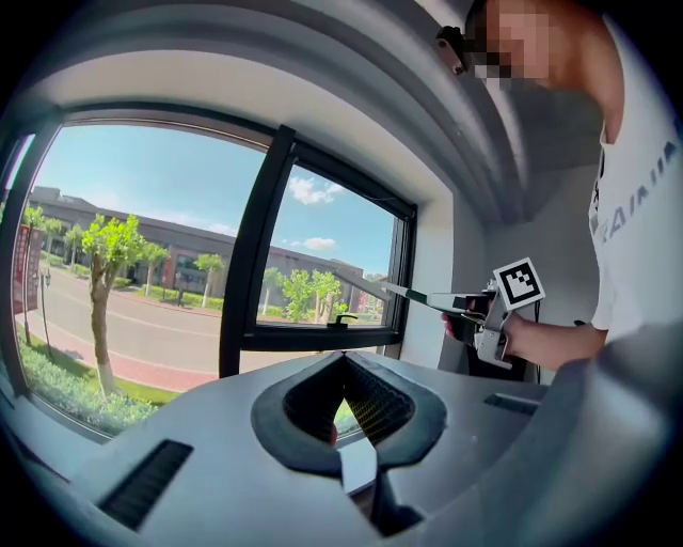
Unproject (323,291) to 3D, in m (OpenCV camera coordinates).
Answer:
(-0.086, 0.094, 0.794)

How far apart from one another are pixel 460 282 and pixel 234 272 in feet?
3.79

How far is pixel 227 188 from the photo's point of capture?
553mm

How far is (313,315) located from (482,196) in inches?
62.62

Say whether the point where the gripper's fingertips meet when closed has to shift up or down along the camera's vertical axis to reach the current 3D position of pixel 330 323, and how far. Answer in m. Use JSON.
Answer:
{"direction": "down", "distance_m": 0.205}

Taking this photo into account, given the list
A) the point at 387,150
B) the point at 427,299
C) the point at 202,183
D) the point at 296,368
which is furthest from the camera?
the point at 387,150

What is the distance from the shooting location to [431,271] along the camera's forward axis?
0.89 metres

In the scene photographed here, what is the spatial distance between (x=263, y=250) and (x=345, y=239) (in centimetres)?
42.9

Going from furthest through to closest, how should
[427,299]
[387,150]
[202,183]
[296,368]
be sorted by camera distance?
1. [387,150]
2. [202,183]
3. [427,299]
4. [296,368]

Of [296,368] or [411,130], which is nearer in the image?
[296,368]

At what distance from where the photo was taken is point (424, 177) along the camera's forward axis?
0.76m

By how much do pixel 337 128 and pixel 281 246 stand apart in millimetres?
574

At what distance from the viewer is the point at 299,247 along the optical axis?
2.367 feet

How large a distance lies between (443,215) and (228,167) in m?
1.17

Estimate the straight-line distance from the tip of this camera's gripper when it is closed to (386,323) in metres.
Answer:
0.99

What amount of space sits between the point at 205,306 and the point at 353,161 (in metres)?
0.97

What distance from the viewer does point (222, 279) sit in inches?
21.96

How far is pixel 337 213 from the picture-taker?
0.82 m

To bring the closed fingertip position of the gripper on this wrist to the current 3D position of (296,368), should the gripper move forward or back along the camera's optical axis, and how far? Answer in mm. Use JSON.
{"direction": "back", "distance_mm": 30}

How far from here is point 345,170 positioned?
0.74 m

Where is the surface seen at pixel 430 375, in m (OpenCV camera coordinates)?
(0.044, 0.052, 0.067)

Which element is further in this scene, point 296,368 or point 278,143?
point 278,143

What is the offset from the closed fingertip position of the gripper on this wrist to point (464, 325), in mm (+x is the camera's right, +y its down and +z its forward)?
(224, 47, 143)

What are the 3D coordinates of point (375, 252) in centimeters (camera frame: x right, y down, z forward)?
(20.4, -11.8, 95.9)

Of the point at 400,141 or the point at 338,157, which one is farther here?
the point at 338,157

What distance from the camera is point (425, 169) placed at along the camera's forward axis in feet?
2.29

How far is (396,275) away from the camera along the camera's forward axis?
3.388 feet
